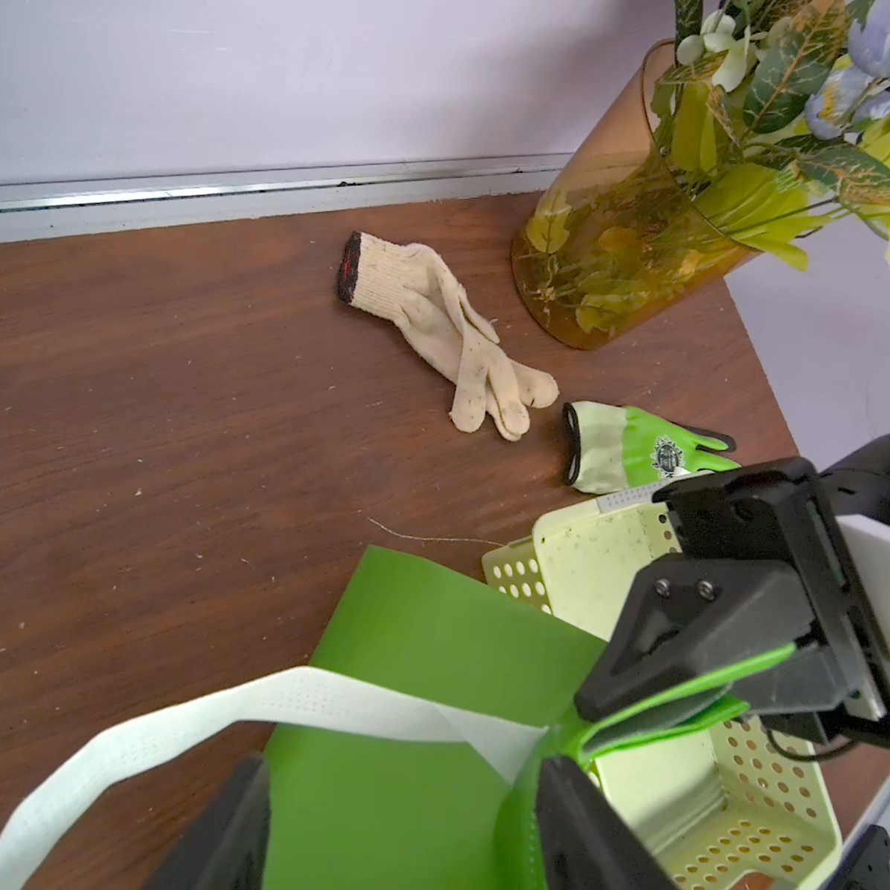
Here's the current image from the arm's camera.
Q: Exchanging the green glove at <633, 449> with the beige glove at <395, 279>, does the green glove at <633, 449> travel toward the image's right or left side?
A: left
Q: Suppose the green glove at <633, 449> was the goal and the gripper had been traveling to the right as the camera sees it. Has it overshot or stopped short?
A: stopped short
